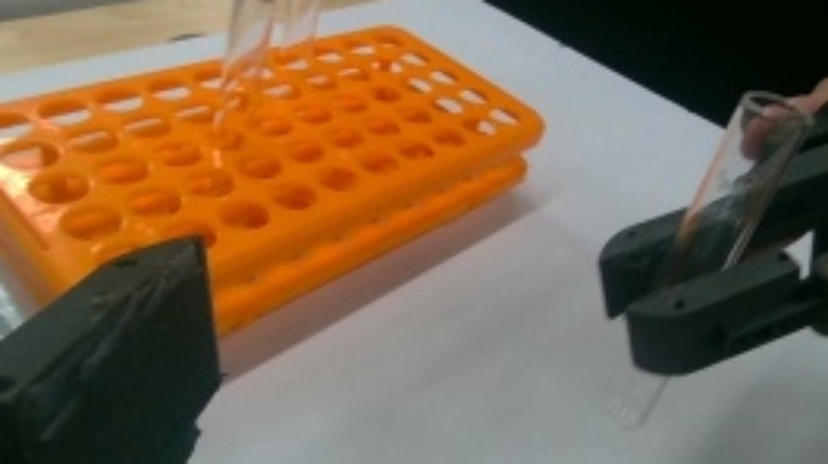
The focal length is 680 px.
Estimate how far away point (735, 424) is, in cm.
29.2
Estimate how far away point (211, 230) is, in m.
0.24
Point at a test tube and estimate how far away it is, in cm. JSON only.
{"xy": [766, 133], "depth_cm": 14.0}
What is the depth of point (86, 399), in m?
0.07
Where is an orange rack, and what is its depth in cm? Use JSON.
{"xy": [101, 167], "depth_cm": 25.3}
